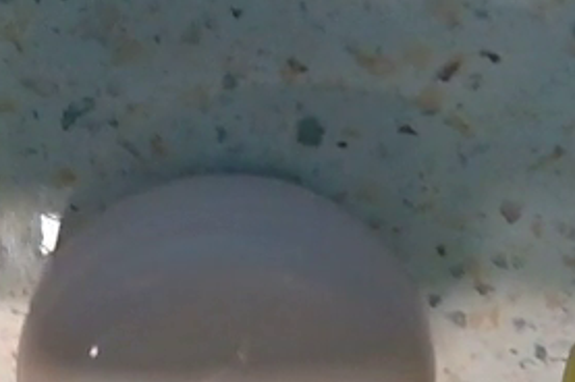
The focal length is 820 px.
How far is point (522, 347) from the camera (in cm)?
10.9
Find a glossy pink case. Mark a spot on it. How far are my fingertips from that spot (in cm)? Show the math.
Where the fingertips would meet: pixel (212, 380), depth ≈ 9.3 cm
Glossy pink case: pixel (229, 362), depth ≈ 9.0 cm
Ahead = object depth - fingertip depth = 9.0 - 9.3 = -0.3 cm
Right of the fingertips ≈ 0.2 cm
Down from the fingertips ≈ -0.3 cm
Total distance = sqrt(ahead^2 + right^2 + down^2) = sqrt((-0.3)^2 + 0.2^2 + (-0.3)^2) = 0.5 cm
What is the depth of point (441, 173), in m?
0.10
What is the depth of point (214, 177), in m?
0.10
